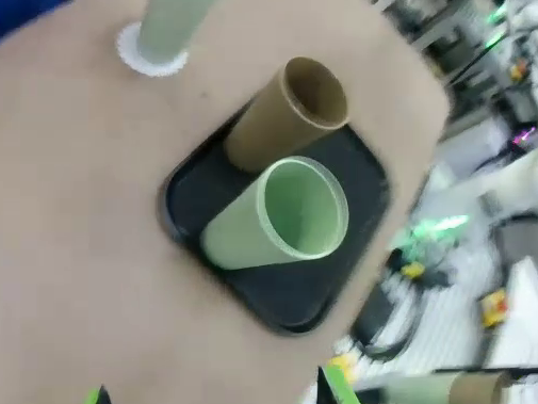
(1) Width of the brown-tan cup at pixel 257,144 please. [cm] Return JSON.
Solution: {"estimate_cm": 7.0}
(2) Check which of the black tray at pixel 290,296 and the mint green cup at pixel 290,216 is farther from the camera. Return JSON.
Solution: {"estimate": "black tray"}
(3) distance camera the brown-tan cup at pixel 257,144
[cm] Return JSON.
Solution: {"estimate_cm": 41.3}
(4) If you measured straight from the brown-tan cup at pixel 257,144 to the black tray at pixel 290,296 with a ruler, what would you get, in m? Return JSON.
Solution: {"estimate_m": 0.189}
